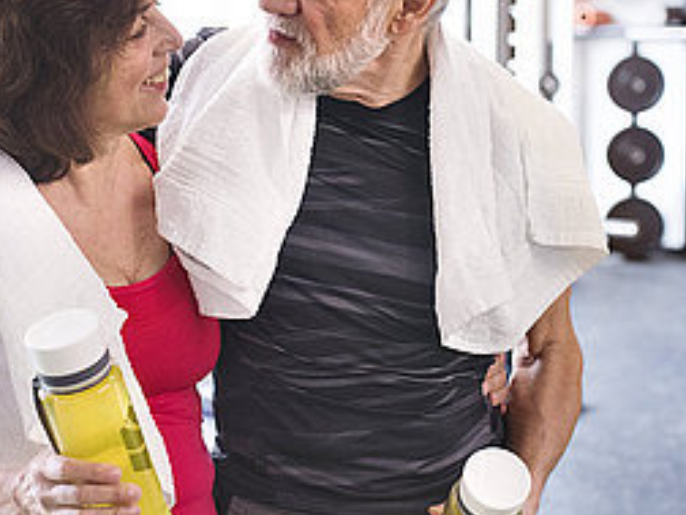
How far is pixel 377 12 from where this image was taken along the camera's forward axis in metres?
1.36

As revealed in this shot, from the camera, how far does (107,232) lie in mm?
1273

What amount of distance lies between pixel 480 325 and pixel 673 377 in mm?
4439

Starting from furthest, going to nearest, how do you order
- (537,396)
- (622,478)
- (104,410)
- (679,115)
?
(679,115), (622,478), (537,396), (104,410)

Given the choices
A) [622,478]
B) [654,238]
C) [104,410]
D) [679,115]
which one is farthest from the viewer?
[679,115]

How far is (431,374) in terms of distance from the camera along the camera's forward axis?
1421 millimetres

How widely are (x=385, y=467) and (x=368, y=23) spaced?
0.43 m

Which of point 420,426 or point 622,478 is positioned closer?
point 420,426

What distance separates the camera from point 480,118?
1421 mm

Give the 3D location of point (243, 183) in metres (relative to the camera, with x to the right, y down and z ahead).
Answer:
(-0.09, -0.07, 1.30)

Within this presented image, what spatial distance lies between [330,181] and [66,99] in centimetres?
32

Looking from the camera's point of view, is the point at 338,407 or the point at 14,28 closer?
the point at 14,28

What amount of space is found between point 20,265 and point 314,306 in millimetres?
340

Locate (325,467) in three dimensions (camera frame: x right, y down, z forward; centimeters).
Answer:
(-2, 20, 138)

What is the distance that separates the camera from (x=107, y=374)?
996 mm

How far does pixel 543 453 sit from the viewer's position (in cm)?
149

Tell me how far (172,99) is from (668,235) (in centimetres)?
819

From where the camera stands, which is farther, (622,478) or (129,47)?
(622,478)

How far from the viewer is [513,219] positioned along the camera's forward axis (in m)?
1.43

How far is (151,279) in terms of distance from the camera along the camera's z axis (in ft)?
4.21

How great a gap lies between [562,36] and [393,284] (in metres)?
8.24

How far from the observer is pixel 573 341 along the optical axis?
153 centimetres

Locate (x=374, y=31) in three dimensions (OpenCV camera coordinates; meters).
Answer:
(0.03, -0.22, 1.36)
